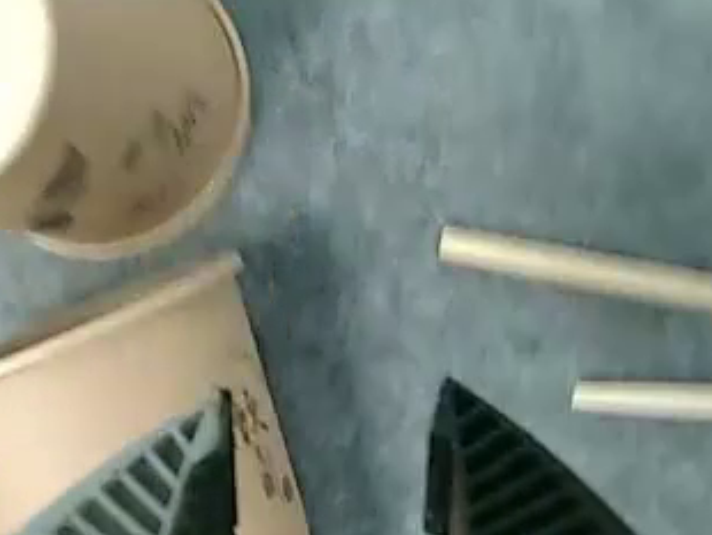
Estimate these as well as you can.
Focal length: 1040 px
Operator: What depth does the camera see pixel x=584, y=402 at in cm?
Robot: 22.5
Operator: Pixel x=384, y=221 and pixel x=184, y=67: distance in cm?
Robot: 5.5
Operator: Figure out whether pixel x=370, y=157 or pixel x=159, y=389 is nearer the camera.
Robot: pixel x=159, y=389
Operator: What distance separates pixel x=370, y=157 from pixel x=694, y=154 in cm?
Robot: 6.8
